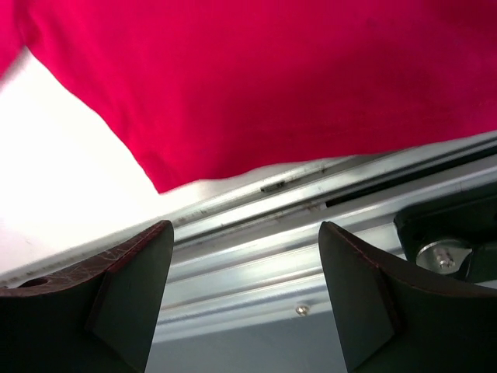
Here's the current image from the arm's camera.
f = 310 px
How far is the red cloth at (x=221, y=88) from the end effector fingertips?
About 6 cm.
